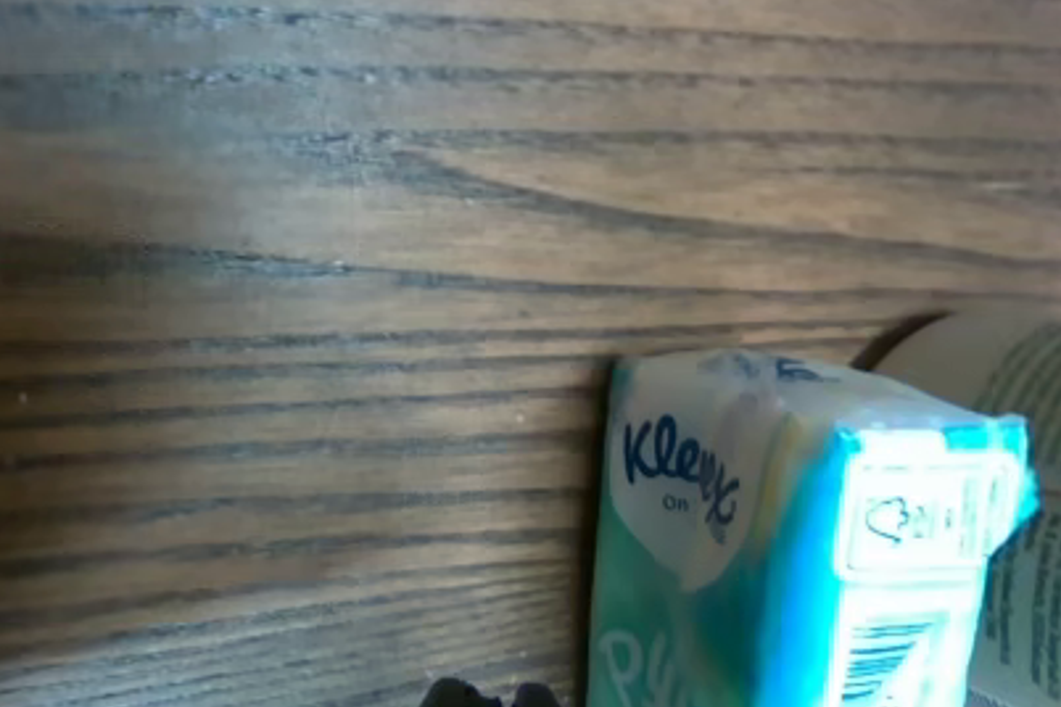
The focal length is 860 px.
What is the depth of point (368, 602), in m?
0.118
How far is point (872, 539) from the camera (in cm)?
8.5
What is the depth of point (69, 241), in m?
0.094
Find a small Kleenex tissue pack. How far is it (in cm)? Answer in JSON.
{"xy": [816, 497], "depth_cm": 8.4}
